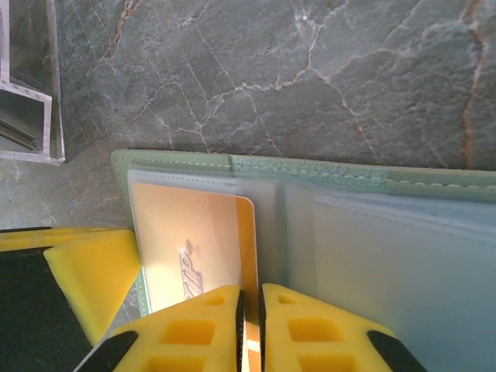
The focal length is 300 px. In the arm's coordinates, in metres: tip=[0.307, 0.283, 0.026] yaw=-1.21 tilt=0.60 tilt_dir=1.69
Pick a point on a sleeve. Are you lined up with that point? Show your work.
Sleeve: pixel (246, 241)
Going straight down, the gripper lands at: (252, 297)
Gap right in the image: about -0.003 m
Gap up in the image: about 0.018 m
Image right, in the arm's axes = (cos(yaw), sin(yaw)) = (cos(-1.21), sin(-1.21)) = (0.353, -0.936)
Image up, in the arm's axes = (-sin(yaw), cos(yaw)) = (0.936, 0.353)
Move = gap right * image right + gap up * image up = -0.003 * (0.353, -0.936) + 0.018 * (0.936, 0.353) = (0.016, 0.009) m
Target = tip + move = (0.307, 0.283) + (0.016, 0.009) = (0.323, 0.292) m
Length of the move = sqrt(0.016^2 + 0.009^2) = 0.018 m
Lined up (within 0.02 m)? 0.018 < 0.02, so yes
